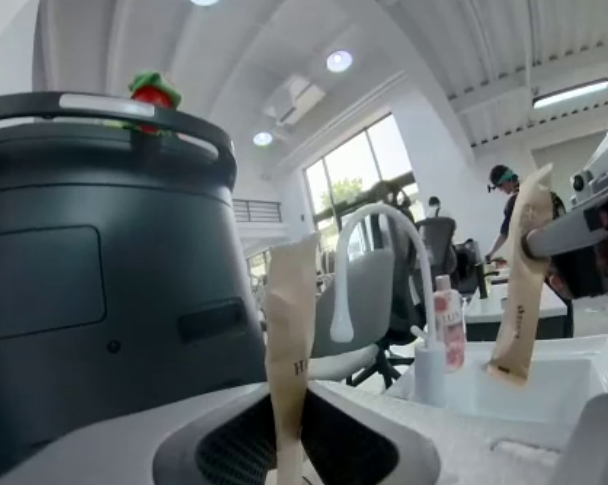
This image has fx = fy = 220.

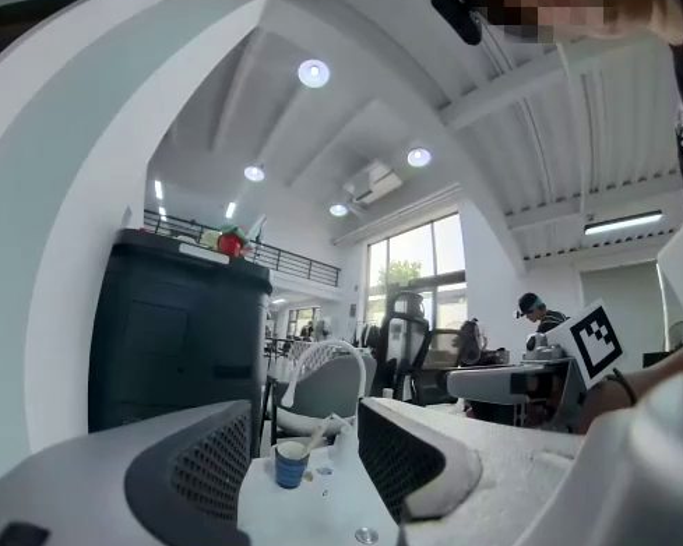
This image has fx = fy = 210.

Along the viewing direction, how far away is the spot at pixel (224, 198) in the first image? 0.4 m
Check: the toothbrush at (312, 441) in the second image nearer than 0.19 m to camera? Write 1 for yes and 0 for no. 0
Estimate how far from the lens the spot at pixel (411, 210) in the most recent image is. 5.6 m
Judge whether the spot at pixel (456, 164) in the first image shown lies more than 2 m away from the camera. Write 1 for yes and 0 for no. 1
